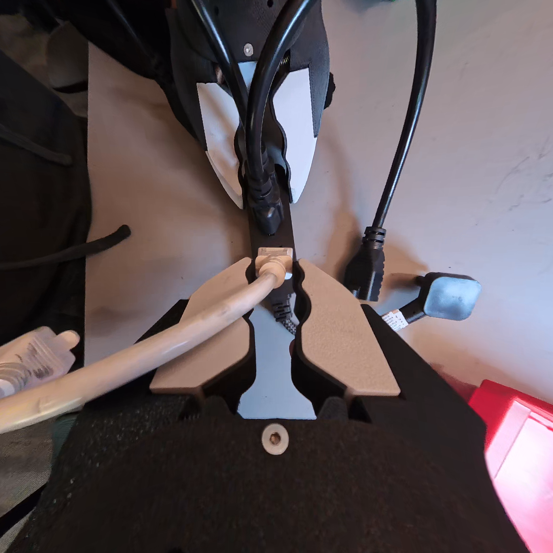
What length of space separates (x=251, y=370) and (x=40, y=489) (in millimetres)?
800

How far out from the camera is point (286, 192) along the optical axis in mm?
207

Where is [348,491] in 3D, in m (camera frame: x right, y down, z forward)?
(0.013, 0.039, 0.042)

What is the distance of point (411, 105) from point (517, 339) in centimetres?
21.0

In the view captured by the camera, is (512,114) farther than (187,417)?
Yes

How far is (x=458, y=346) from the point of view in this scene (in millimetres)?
204

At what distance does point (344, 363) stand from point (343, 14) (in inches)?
13.44

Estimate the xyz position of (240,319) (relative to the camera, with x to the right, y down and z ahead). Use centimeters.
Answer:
(-1.3, 1.6, 8.6)

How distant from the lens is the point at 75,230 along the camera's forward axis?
239mm

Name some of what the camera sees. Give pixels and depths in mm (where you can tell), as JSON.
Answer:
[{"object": "black power strip", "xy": [288, 238], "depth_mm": 200}, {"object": "beige plug", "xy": [273, 257], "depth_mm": 131}, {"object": "loose black cord connector", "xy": [366, 269]}, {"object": "red bin", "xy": [523, 434]}]

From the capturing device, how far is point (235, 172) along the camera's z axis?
0.186 metres

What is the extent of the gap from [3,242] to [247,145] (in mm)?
231

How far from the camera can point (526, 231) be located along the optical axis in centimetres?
20.5

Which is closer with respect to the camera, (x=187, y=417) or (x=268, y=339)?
(x=187, y=417)

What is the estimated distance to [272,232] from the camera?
0.193 m

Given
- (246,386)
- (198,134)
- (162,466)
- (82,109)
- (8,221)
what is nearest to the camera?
(162,466)

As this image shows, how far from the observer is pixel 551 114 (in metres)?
0.210

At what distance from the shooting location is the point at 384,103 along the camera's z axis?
22.6 cm
